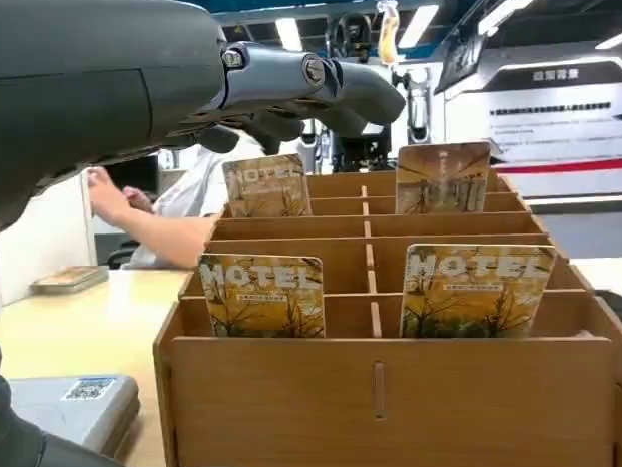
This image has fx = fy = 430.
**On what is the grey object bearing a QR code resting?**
On the light wooden table

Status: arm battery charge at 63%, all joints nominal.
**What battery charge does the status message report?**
63%

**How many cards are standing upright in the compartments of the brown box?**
Four cards

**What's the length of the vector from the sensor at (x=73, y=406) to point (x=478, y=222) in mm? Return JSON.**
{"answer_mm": 249}

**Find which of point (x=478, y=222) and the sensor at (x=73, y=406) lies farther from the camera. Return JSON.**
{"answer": "point (x=478, y=222)"}

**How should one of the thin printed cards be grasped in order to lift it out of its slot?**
Gently pinch its exposed upper edge

